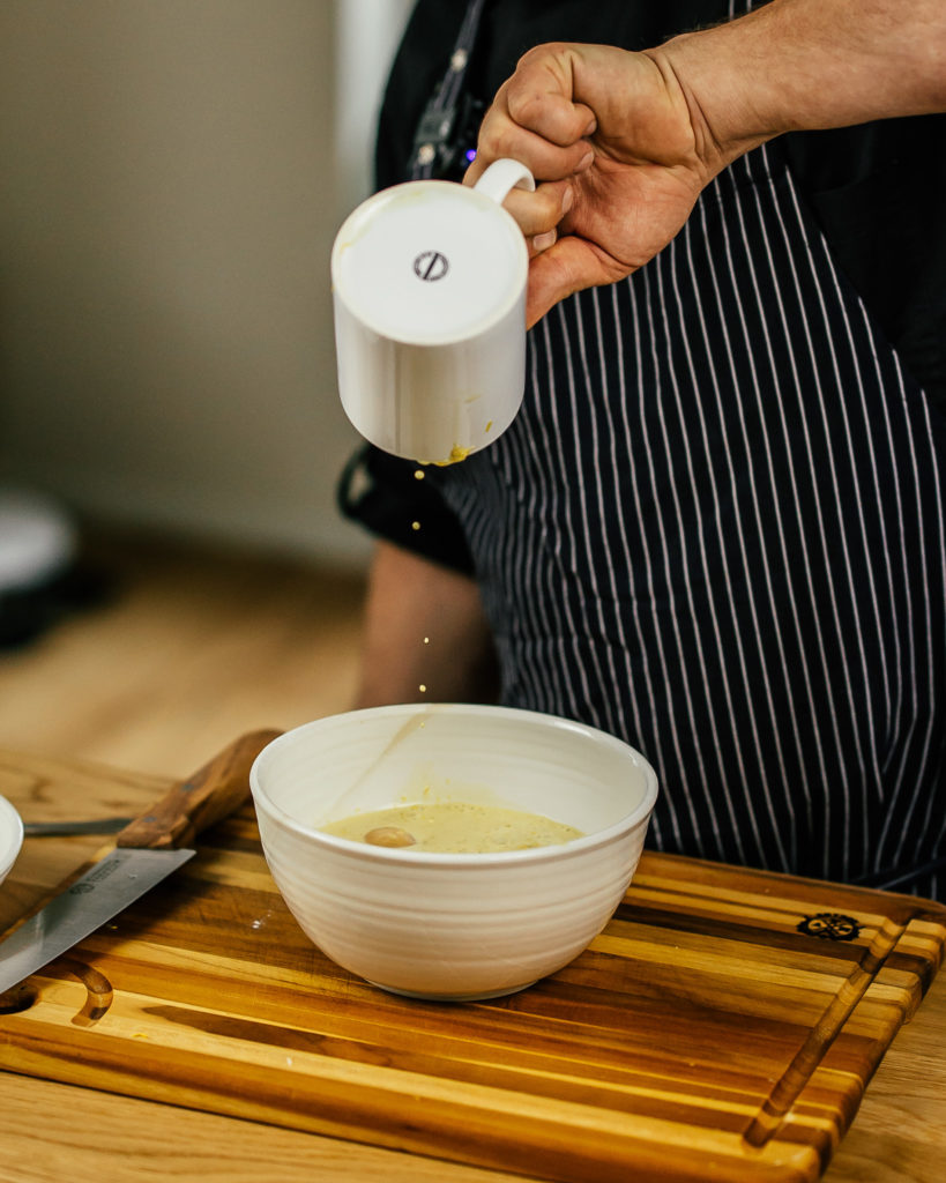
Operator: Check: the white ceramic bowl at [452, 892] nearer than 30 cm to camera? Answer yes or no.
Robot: No
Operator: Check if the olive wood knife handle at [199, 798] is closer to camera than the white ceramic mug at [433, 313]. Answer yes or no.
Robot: No
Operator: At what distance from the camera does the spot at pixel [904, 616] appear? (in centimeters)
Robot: 100.5
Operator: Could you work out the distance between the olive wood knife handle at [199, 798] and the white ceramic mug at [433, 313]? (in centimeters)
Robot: 30.0
